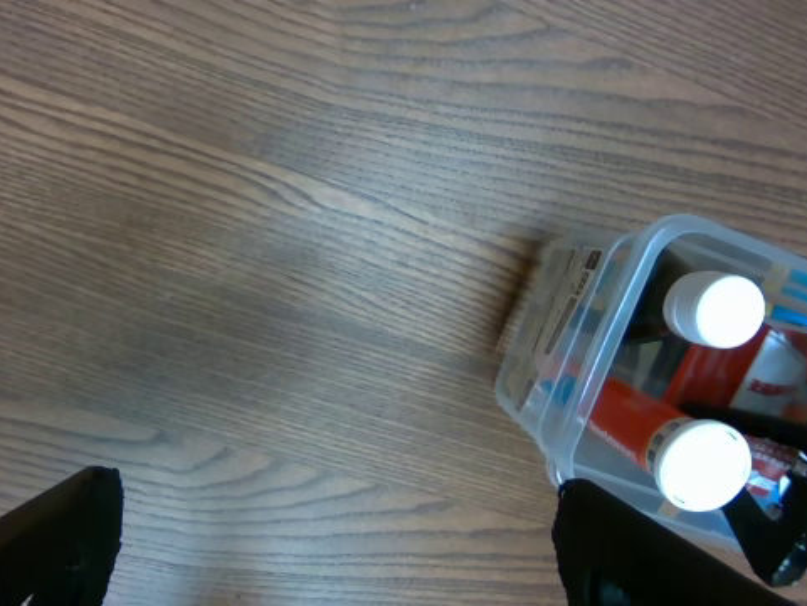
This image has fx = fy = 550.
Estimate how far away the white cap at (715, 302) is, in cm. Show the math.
True size ~ 2.9 cm
Edges: (707, 345), (721, 273)
Apparent size = sqrt((721 - 707)**2 + (345 - 273)**2) = 73 px
Depth = focal length * true size / apparent size = 550 * 2.9 / 73 = 21.8 cm
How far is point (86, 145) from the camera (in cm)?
28.2
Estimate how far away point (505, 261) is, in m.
0.320
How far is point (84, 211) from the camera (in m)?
0.287
